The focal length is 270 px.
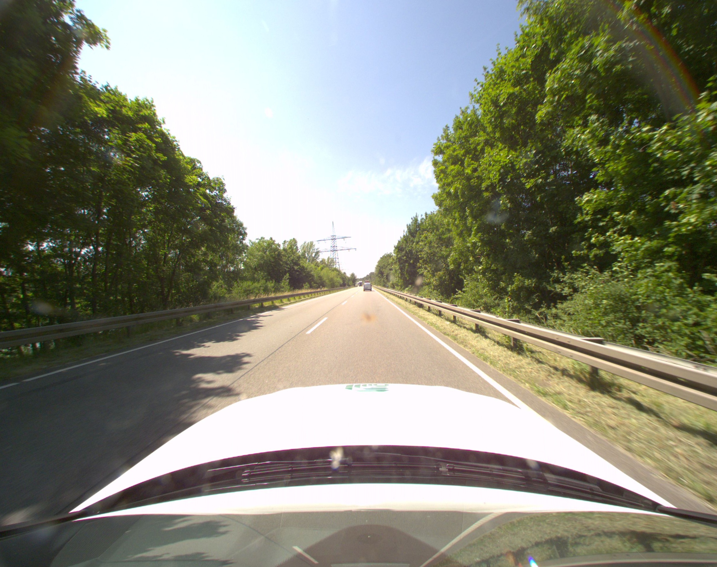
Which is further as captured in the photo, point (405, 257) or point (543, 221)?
point (405, 257)

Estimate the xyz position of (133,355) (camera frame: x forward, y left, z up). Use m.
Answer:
(6.01, 5.16, -1.63)

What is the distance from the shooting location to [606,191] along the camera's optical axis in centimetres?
721

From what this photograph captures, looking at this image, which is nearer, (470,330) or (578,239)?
(470,330)

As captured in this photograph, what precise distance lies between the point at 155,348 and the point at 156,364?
71.7 inches

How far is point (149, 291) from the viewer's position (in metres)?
13.9

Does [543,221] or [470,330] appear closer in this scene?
[470,330]

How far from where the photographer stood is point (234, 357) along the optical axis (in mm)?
5720

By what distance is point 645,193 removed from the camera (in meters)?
7.06

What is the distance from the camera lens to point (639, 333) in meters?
6.16

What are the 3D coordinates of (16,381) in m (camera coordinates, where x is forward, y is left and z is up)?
(4.46, 5.77, -1.64)

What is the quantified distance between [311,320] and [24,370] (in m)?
7.64

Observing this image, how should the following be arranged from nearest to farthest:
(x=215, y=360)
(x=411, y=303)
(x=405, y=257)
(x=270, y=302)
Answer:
(x=215, y=360), (x=411, y=303), (x=270, y=302), (x=405, y=257)

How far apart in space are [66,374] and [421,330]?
803cm

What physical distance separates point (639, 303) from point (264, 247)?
4255 centimetres

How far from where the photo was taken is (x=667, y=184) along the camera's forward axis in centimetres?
610

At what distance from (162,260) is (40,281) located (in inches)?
359

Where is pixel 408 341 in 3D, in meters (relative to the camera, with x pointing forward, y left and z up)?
(7.00, -1.18, -1.53)

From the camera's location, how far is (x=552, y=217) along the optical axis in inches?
421

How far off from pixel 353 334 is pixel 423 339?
2086 mm

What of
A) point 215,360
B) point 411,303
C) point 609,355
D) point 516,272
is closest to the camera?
point 609,355

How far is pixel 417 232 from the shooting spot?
1507 inches

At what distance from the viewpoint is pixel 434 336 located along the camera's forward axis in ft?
25.0
